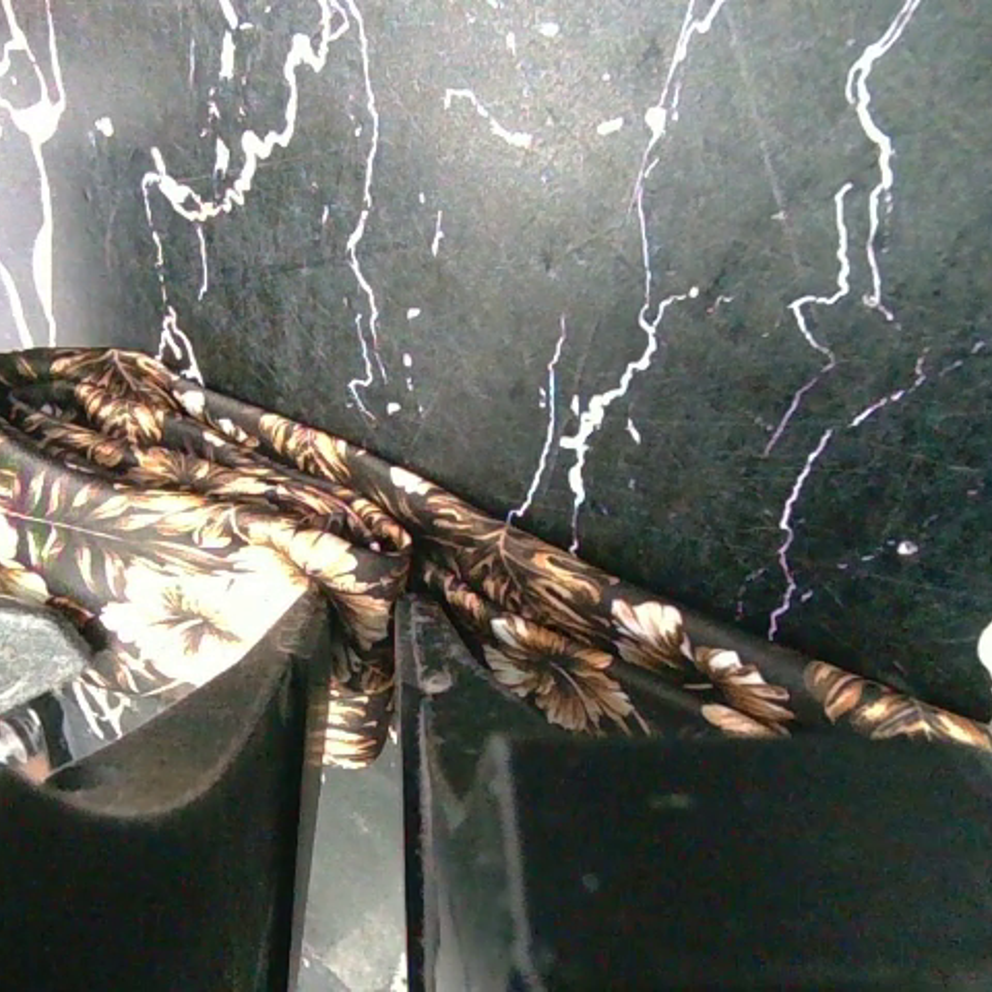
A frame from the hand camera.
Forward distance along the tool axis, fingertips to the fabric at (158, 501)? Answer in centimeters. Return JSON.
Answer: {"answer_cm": 1.1}
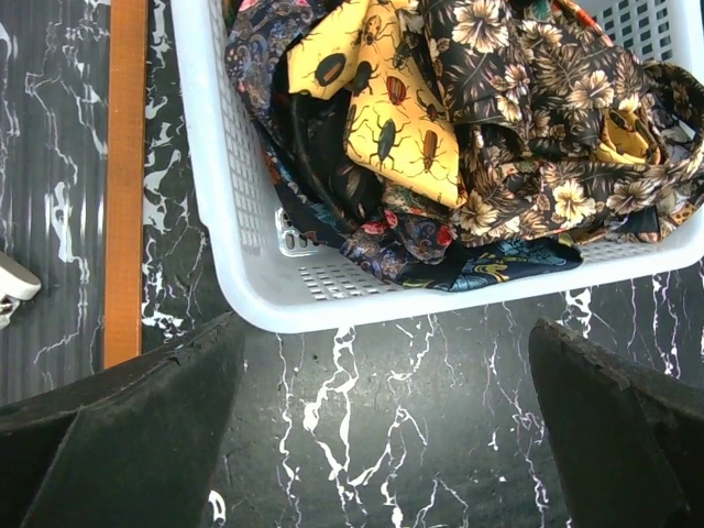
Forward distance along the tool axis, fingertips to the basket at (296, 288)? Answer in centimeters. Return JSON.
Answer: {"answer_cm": 9.0}
